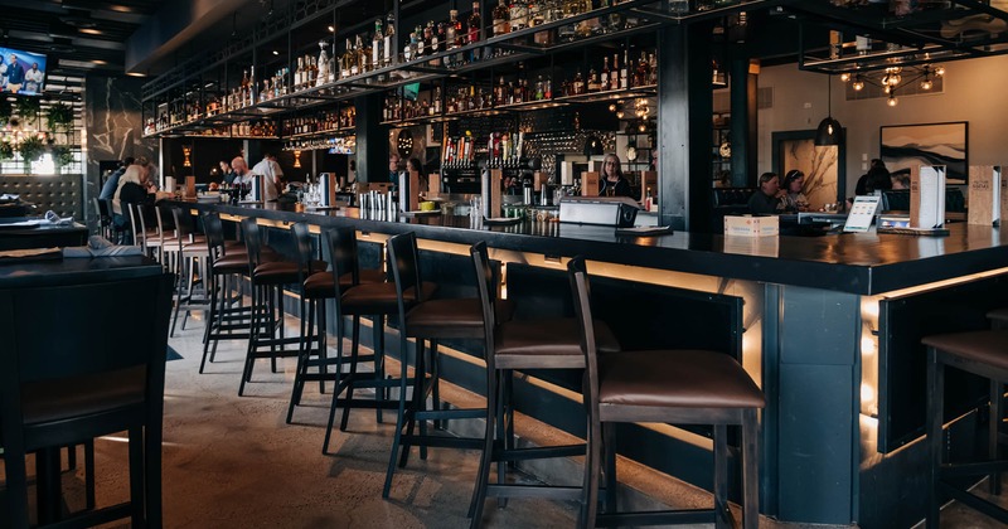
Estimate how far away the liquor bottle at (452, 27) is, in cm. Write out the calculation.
Opposite edges: (453, 9), (454, 48)
Real span ≈ 26.3 cm
Span in the image = √((454 − 453)² + (48 − 9)²) = 39 px
Focal length ≈ 770 px
Depth = focal length × real span / span in the image = 770 × 26.3 / 39 = 519.3 cm
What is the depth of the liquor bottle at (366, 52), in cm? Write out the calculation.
Opposite edges: (364, 36), (366, 72)
Real span ≈ 31.2 cm
Span in the image = √((366 − 364)² + (72 − 36)²) = 36 px
Depth = focal length × real span / span in the image = 770 × 31.2 / 36 = 667.3 cm
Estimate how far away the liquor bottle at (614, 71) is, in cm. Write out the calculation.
Opposite edges: (614, 54), (614, 89)
Real span ≈ 33.6 cm
Span in the image = 89 − 54 = 35 px
Depth = focal length × real span / span in the image = 770 × 33.6 / 35 = 739.2 cm
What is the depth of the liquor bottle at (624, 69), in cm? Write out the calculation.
Opposite edges: (625, 49), (623, 89)
Real span ≈ 36.8 cm
Span in the image = √((625 − 623)² + (89 − 49)²) = 40 px
Depth = focal length × real span / span in the image = 770 × 36.8 / 40 = 708.4 cm
